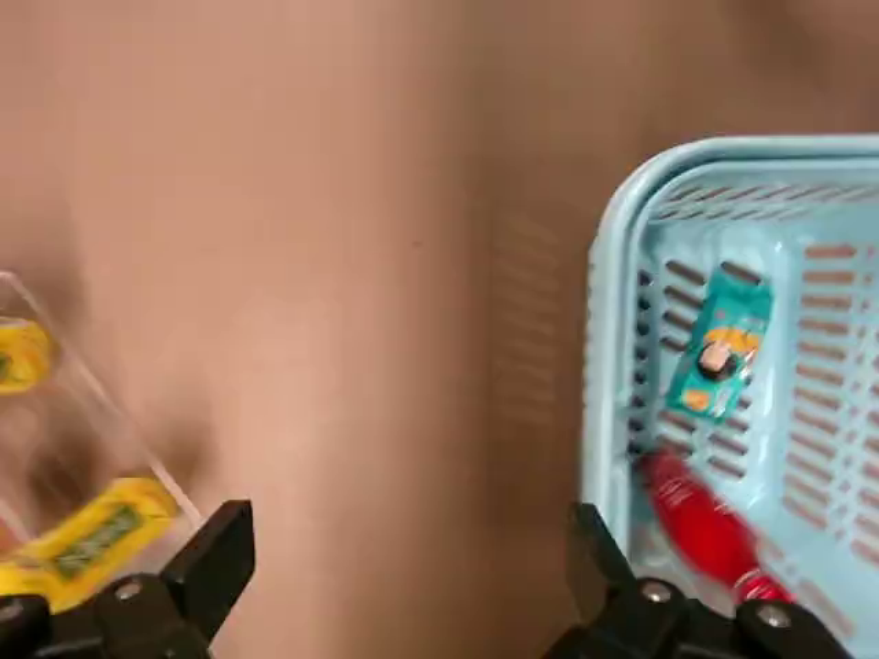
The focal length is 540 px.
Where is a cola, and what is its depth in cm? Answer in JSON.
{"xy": [694, 522], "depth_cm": 38.4}
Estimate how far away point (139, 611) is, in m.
0.090
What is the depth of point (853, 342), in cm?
38.2
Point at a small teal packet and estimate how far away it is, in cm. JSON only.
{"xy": [717, 359], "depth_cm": 42.5}
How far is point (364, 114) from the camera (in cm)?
44.7
